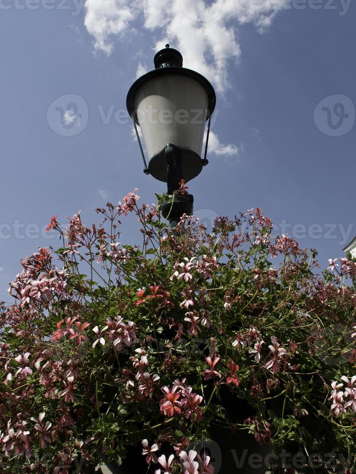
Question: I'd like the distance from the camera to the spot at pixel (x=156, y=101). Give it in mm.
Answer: 2312 millimetres, roughly.

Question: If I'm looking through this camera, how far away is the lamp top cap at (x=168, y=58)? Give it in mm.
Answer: It's about 2560 millimetres away.

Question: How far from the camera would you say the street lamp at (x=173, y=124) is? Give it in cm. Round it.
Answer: Around 225 centimetres.

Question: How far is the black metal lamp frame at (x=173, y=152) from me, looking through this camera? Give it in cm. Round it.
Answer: About 219 centimetres from the camera.

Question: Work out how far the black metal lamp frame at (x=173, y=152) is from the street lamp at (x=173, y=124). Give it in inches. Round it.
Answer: Estimated: 6 inches.

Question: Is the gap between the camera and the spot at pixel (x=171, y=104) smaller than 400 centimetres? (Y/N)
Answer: Y

